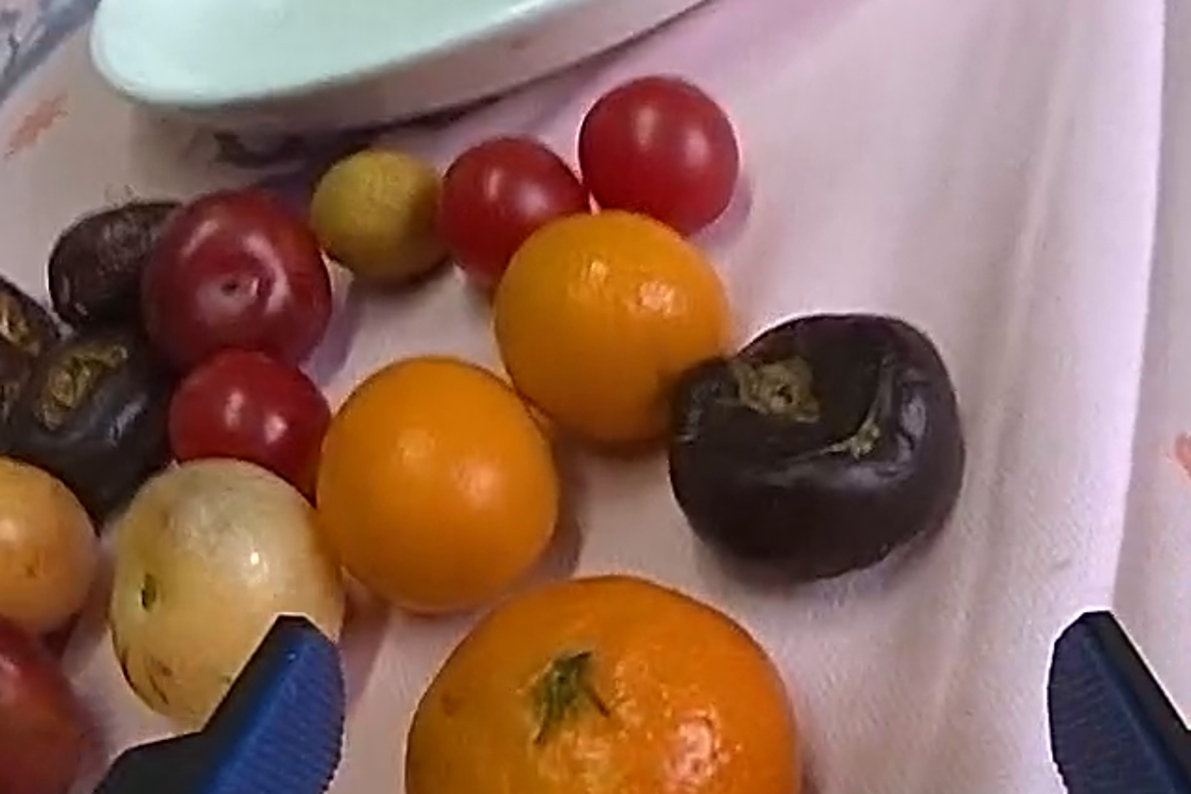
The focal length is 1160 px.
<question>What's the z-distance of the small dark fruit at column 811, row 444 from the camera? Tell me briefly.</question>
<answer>The small dark fruit at column 811, row 444 sits about 14.8 cm away.</answer>
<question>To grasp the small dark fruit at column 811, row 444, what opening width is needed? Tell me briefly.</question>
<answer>About 4.0 cm, judging by the image.</answer>
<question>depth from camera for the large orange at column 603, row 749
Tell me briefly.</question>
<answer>It's about 11.0 cm away.</answer>
